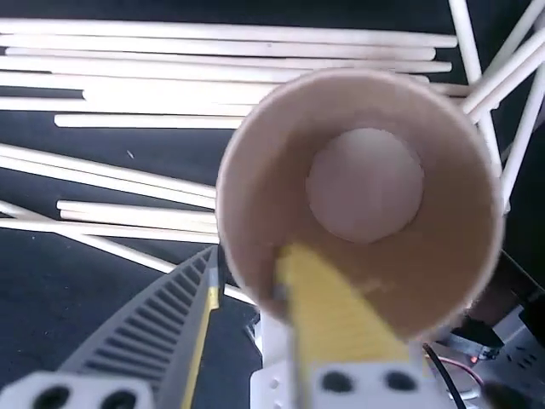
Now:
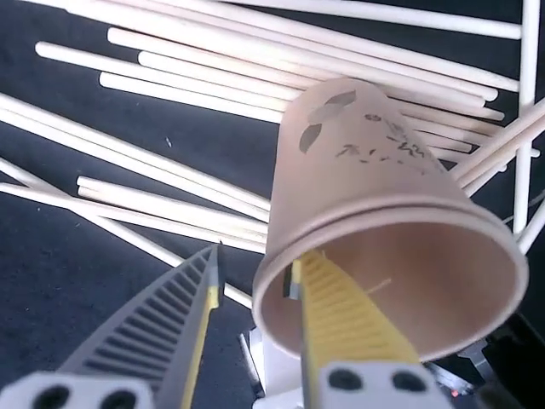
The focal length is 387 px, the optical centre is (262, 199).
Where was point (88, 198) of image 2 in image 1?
[72, 219]
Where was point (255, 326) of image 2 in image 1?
[258, 318]
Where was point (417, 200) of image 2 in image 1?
moved
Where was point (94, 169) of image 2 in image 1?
[71, 192]
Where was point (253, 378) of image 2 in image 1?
hidden
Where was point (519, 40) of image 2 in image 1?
out of view
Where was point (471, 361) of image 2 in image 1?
[484, 325]
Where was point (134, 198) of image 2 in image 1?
[114, 213]
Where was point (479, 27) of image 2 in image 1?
out of view
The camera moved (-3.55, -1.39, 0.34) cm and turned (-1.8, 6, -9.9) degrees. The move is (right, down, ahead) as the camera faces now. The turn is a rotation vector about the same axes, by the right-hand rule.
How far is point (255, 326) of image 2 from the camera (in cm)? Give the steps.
Match in image 1: (258, 318)
Lens distortion: small
Corrected for the turn = (258, 318) rotated by (1.8, -6, 9.9) degrees = (198, 300)
Disparity in x = 198 - 255 = -57 px
Pixels from centre = 198 - 262 = -64 px
Depth = (focal length · move right - pixels from centre · move ahead) / disparity = (387 · (-3.55) - (-64) · 0.34) / (-57) = (-1373.85 - (-21.76)) / (-57) = -1352.09 / (-57) = 23.7 cm
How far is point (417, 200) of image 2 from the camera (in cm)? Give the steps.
Match in image 1: it moved, so can't triangulate
Depth ≈ 9.6 cm
